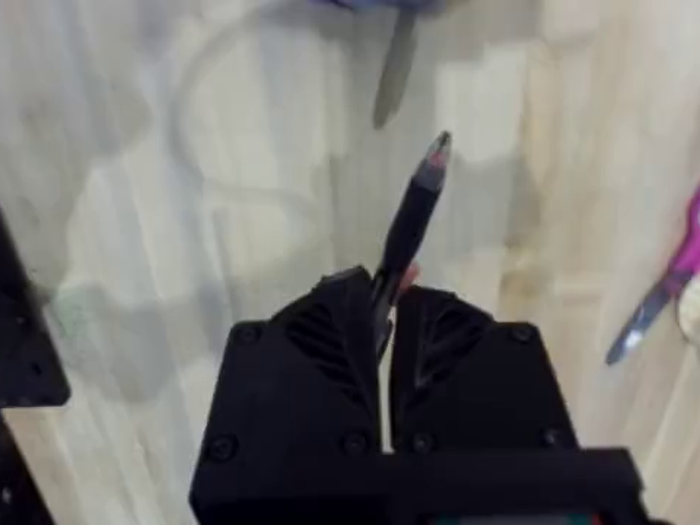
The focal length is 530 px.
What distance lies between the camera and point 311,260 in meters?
0.427

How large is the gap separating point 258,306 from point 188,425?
0.508ft

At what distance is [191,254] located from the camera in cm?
42.5

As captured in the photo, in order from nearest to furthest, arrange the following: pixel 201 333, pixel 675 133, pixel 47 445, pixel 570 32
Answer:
pixel 570 32 < pixel 675 133 < pixel 201 333 < pixel 47 445

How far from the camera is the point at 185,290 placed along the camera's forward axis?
44.2cm

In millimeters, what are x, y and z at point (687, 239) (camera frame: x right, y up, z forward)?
(270, 18, 410)

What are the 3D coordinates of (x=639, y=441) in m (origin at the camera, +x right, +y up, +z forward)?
(0.296, -0.183, 0.530)

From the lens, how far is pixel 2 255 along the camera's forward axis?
0.417m

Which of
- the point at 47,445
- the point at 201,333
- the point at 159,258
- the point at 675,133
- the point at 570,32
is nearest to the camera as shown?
the point at 570,32

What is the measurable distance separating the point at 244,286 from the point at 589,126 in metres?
0.291

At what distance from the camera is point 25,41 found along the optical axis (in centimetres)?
34.9

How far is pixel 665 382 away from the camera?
0.491 meters

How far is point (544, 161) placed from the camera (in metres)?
0.385

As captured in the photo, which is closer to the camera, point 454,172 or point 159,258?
point 454,172

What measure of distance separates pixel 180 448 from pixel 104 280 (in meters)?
0.194

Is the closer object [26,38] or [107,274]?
[26,38]

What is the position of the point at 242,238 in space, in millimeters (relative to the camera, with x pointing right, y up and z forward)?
(-82, 19, 418)

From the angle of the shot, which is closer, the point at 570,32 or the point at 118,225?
the point at 570,32

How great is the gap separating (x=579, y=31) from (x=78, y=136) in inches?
13.66

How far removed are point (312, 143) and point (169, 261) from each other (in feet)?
0.491

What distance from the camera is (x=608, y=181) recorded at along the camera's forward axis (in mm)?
392

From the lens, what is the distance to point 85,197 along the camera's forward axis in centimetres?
40.2

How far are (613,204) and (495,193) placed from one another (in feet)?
0.310
